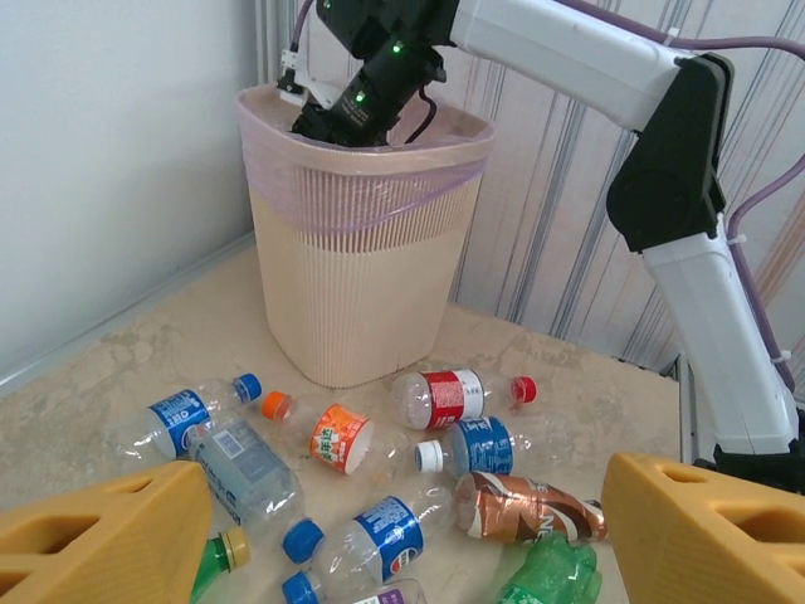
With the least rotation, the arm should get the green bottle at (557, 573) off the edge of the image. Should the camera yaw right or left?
left

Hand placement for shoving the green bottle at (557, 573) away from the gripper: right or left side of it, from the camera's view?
left

